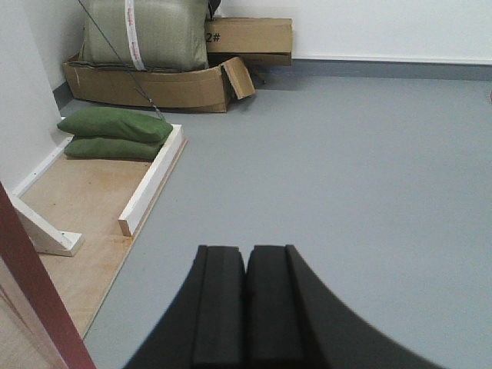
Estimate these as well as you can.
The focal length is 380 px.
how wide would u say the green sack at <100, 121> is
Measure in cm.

My estimate is 13.2 centimetres.

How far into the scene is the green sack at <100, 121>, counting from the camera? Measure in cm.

Estimated at 166.3 centimetres.

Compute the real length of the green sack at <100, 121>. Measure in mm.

around 466 millimetres

